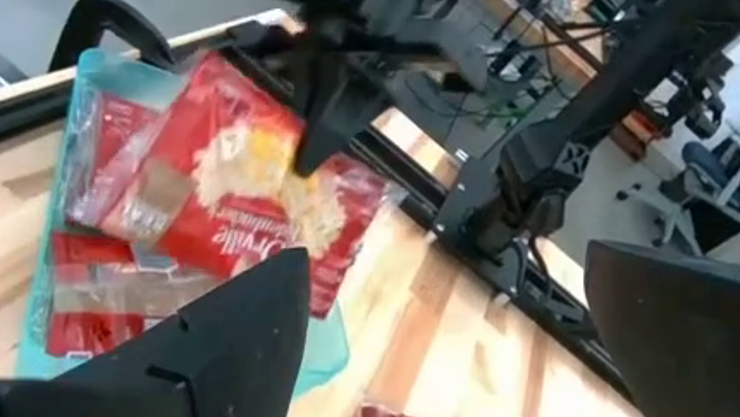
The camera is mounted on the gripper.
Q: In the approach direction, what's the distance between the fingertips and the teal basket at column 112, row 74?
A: 12.5 in
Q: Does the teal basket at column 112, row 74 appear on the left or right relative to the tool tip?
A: left
